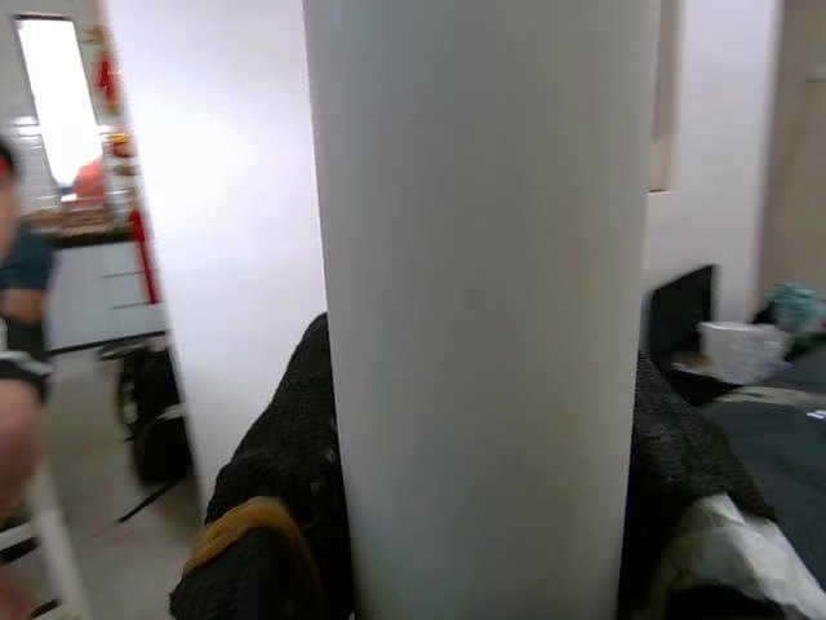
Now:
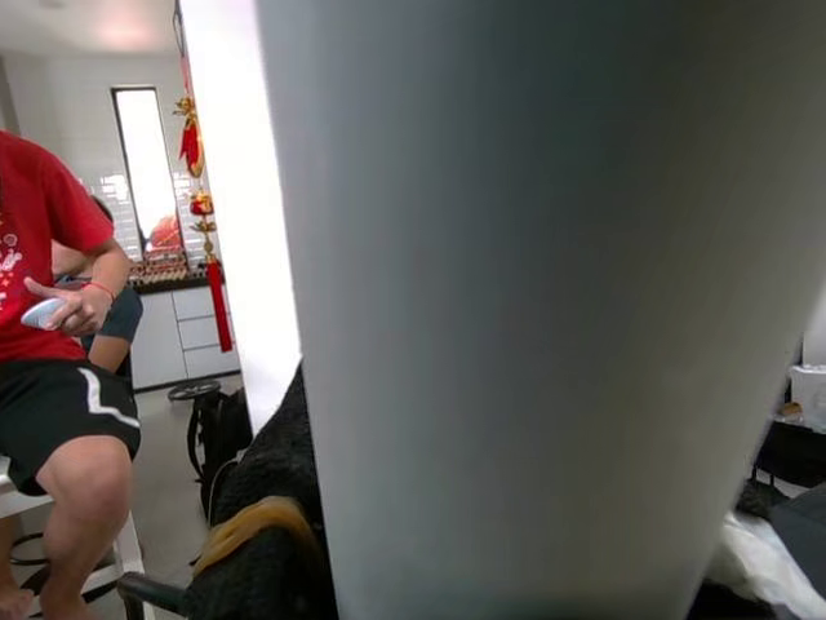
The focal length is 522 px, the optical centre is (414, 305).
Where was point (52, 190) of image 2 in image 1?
out of view
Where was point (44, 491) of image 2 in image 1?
out of view
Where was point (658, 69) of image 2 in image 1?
out of view
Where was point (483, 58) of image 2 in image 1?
out of view
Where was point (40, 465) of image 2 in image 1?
out of view
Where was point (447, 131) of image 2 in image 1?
out of view
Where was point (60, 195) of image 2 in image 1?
out of view
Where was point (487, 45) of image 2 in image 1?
out of view
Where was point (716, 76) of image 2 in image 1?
out of view
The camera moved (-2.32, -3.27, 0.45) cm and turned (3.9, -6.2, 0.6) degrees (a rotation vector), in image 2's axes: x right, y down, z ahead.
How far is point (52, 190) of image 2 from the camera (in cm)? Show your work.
Match in image 1: out of view, so can't triangulate
Depth by eye ≈ 96.8 cm
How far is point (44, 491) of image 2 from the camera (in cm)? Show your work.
Match in image 1: out of view, so can't triangulate
Depth by eye ≈ 88.5 cm
